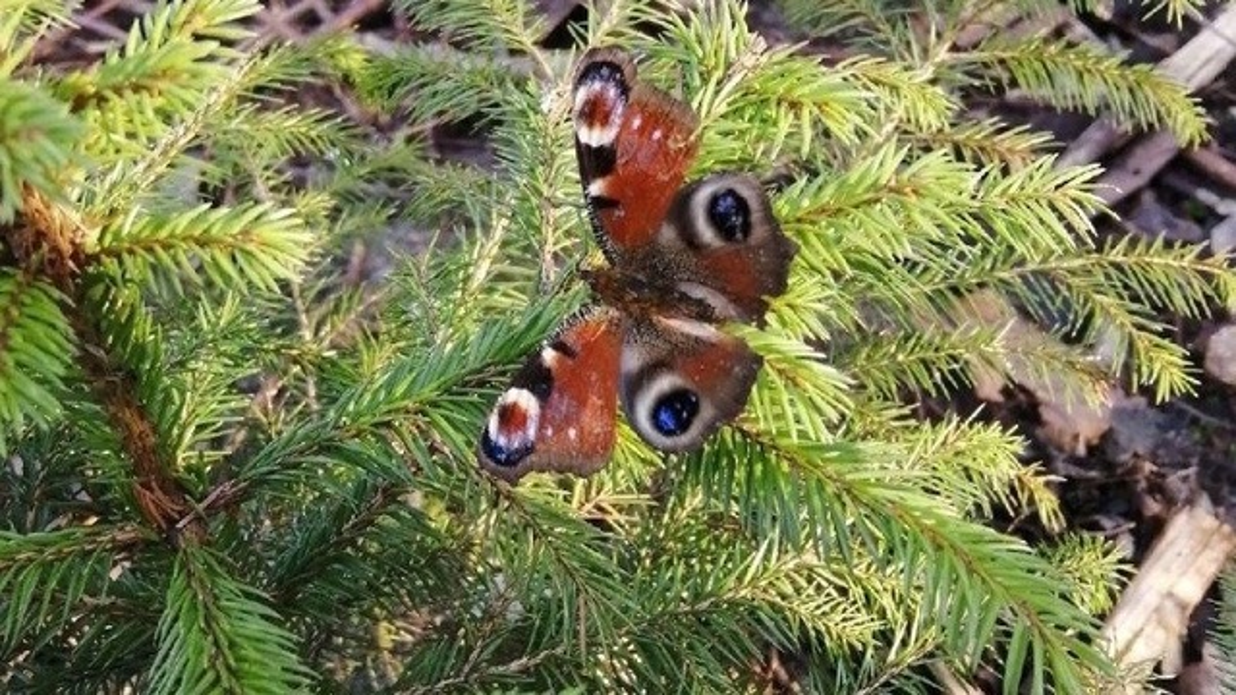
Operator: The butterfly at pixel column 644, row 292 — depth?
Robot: Its depth is about 23.3 cm.
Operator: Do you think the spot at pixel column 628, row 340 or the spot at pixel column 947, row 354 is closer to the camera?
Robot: Should be the spot at pixel column 628, row 340.
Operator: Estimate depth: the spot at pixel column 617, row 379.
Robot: 23.0 cm or so.
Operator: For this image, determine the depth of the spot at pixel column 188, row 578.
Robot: About 22.2 cm.
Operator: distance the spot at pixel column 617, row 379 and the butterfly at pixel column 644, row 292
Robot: It's about 1.2 cm.
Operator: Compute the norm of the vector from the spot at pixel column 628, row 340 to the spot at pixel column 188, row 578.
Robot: About 6.1 cm, straight-line.
